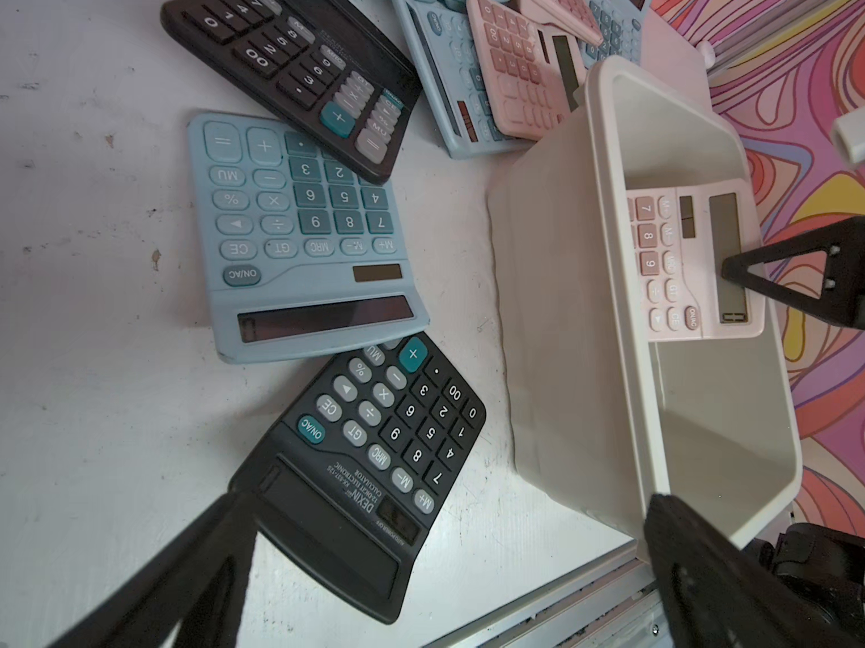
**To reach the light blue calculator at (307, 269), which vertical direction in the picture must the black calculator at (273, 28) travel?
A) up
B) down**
B

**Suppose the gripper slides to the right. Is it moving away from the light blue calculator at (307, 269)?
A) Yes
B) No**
A

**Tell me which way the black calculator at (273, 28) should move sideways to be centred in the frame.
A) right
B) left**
A

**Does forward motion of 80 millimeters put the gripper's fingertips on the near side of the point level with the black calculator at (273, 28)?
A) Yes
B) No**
A

